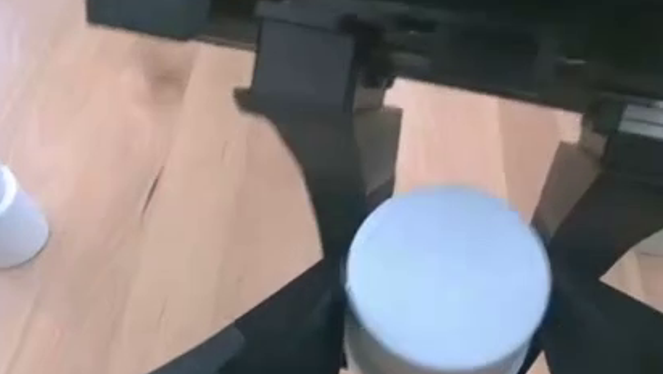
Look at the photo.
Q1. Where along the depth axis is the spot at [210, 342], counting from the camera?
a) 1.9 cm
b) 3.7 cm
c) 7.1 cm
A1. c) 7.1 cm

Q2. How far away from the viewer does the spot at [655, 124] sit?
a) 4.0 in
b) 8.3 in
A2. a) 4.0 in

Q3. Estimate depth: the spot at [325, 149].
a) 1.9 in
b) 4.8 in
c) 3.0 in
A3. b) 4.8 in

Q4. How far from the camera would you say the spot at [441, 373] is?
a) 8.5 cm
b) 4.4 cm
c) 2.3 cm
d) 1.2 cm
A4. a) 8.5 cm

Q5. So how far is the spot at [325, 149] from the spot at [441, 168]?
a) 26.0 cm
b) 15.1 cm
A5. a) 26.0 cm

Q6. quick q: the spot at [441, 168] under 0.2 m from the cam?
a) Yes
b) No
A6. b) No

